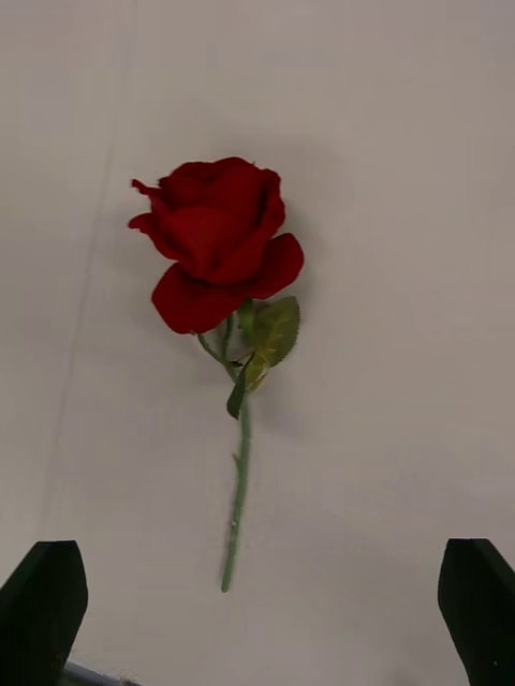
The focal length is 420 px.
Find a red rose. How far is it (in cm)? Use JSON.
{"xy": [219, 232], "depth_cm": 21.0}
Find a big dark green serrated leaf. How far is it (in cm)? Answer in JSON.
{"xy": [276, 329], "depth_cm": 27.4}
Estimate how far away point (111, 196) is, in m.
0.282
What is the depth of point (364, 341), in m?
0.272
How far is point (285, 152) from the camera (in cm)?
25.7
